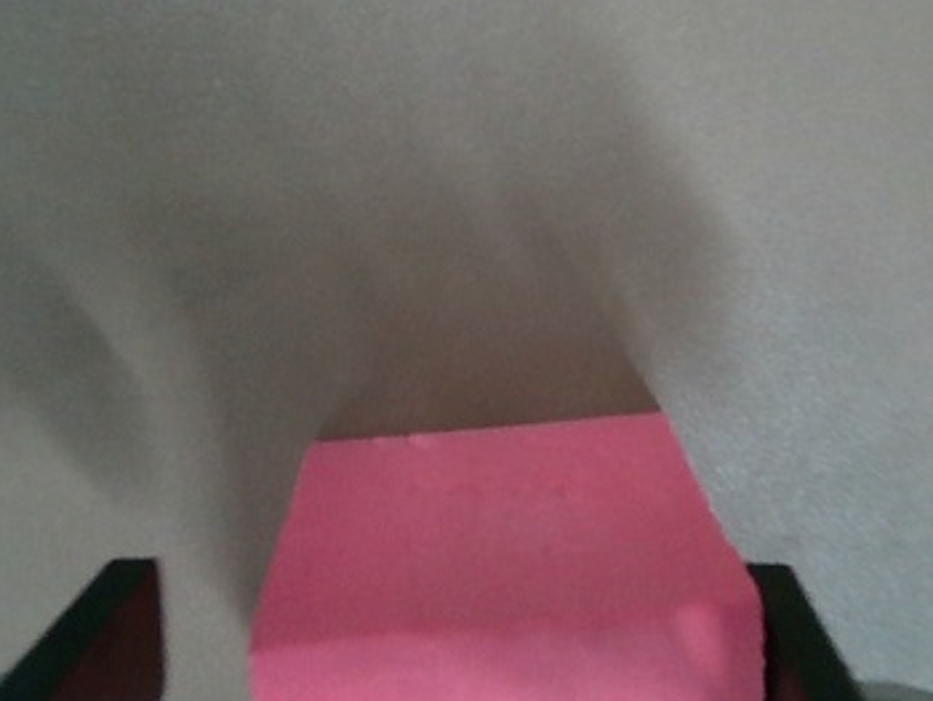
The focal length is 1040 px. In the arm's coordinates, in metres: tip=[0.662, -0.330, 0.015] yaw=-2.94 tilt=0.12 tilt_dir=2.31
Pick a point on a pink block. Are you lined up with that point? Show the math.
Pink block: at (510, 625)
Where the gripper would land: (450, 625)
Gap right in the image ≈ 0.008 m
Gap up in the image ≈ 0.025 m
Image right, in the arm's axes = (cos(yaw), sin(yaw)) = (cos(-2.94), sin(-2.94)) = (-0.980, -0.200)
Image up, in the arm's axes = (-sin(yaw), cos(yaw)) = (0.200, -0.980)
Move = gap right × image right + gap up × image up = 0.008 × (-0.980, -0.200) + 0.025 × (0.200, -0.980) = (-0.003, -0.026) m
New position = tip + move = (0.662, -0.330) + (-0.003, -0.026) = (0.659, -0.356) m
Length of the move = √((-0.003)² + (-0.026)²) = 0.026 m
Lined up (within 0.02 m)? 0.026 ≥ 0.02, so no
